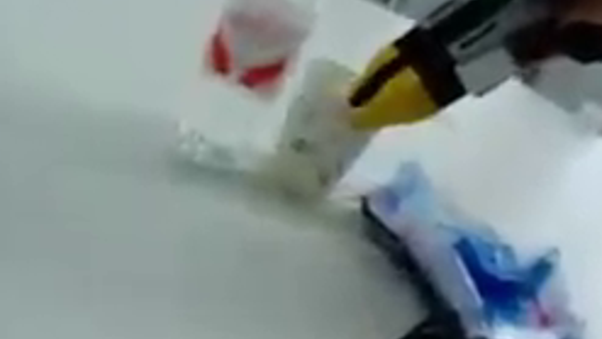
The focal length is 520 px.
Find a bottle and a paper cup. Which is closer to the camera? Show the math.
Bottle: pixel (266, 20), depth ≈ 28.8 cm
Paper cup: pixel (320, 145), depth ≈ 33.7 cm
Compare the depths: 28.8 < 33.7
Answer: bottle
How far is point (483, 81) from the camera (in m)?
0.269
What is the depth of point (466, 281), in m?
0.274
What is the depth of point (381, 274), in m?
0.333
